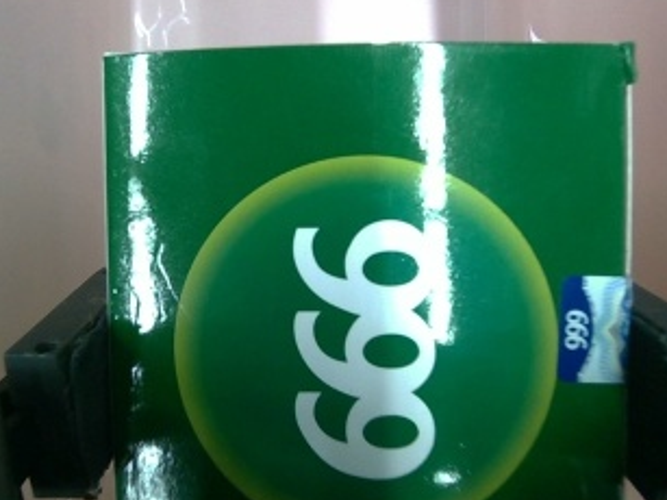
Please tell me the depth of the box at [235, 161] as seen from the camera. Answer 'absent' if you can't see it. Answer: 6.7 centimetres from the camera.
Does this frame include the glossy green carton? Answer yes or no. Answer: Yes.
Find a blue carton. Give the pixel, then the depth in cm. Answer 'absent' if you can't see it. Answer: absent
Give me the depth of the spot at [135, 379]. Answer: It's about 6.9 centimetres away.
